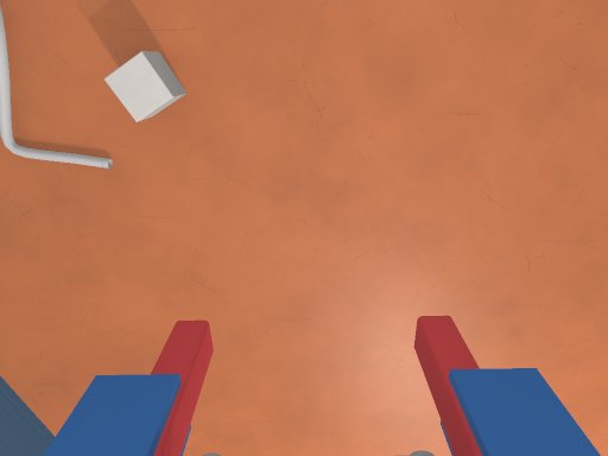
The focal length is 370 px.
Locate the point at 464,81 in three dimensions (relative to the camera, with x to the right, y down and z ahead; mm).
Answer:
(102, -93, 238)

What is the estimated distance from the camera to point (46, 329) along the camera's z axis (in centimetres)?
31.9

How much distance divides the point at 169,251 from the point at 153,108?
4.45 inches

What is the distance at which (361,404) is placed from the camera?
1.164ft

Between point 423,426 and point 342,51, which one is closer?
point 342,51

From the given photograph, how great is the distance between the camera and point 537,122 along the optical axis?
0.815 ft

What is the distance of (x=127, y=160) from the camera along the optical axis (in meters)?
0.26

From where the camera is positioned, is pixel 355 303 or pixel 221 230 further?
pixel 355 303

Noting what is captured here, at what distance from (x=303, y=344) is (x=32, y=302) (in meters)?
0.23

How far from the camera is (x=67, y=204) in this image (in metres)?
0.27

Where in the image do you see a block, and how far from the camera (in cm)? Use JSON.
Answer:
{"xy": [145, 84], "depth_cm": 21.3}

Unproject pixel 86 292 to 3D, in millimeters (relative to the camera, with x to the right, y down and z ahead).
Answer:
(-177, 52, 304)

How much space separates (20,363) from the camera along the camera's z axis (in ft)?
1.10

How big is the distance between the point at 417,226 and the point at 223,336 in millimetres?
185

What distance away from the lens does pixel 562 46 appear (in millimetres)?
230

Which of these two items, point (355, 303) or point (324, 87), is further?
point (355, 303)

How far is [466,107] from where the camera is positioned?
0.24 m

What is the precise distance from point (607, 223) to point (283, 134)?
0.814 feet
